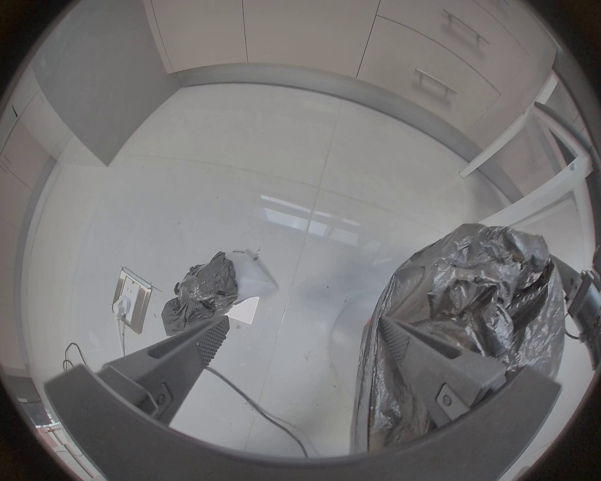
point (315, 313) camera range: 277 millimeters.
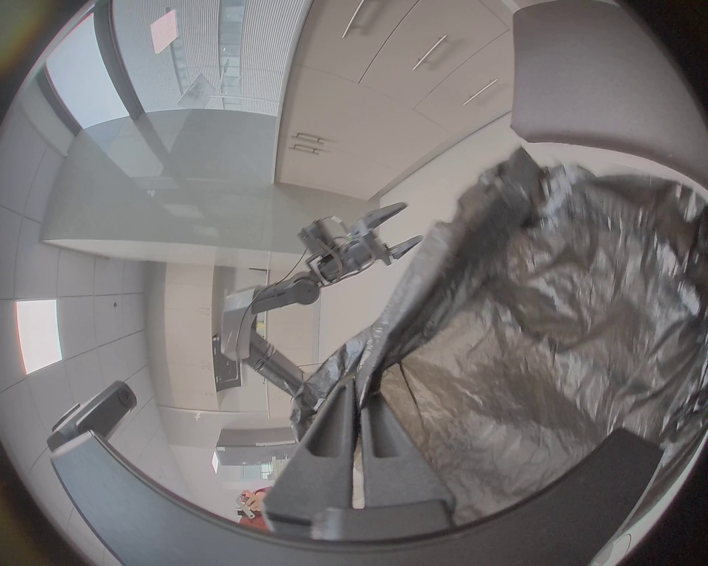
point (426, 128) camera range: 622 millimeters.
